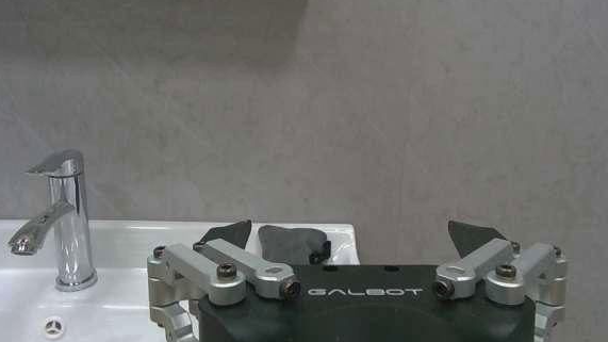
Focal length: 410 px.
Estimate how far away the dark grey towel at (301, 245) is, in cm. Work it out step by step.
Physical size: about 10.2 cm
Opposite edges: (261, 243), (330, 248)
Size in pixels = sqrt((330 - 261)^2 + (248 - 243)^2) = 69 px
Depth = focal length * physical size / size in pixels = 410 * 10.2 / 69 = 60.6 cm
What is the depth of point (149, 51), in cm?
59.7
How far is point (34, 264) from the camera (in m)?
0.598
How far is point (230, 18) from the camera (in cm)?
60.2
